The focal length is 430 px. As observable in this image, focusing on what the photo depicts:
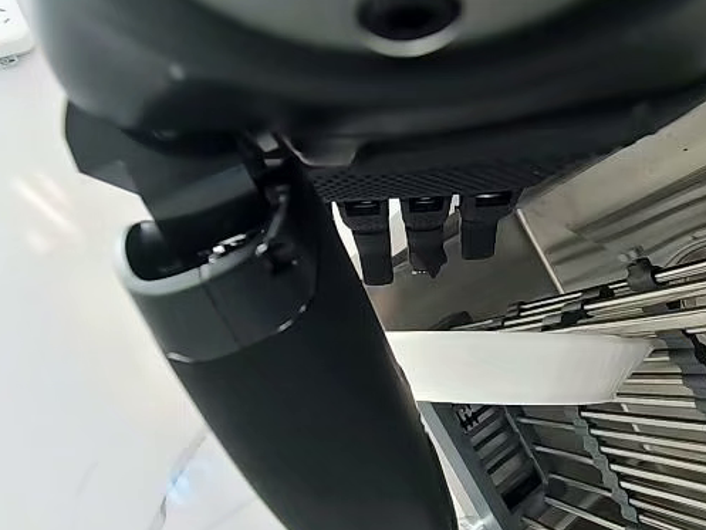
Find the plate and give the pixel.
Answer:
[513, 364]

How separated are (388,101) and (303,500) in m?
0.06

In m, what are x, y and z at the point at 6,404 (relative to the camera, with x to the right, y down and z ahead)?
(-0.318, 0.128, 0.397)

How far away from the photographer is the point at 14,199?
433 mm

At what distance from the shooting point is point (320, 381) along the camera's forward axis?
0.201 feet

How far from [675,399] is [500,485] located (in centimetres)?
18.4

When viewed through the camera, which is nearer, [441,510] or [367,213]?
[441,510]

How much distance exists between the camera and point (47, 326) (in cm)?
41.7

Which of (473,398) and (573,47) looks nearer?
(573,47)

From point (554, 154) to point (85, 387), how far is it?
0.47m

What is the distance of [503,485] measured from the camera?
1.172 feet

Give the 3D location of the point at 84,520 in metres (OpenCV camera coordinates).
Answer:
(-0.249, 0.238, 0.390)

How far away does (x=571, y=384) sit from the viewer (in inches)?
6.38

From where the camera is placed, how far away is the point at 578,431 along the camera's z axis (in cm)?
30.5

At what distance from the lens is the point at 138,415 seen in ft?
1.37

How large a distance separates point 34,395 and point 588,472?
0.49 metres

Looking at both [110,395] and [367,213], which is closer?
[367,213]

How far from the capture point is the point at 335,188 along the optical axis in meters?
0.09
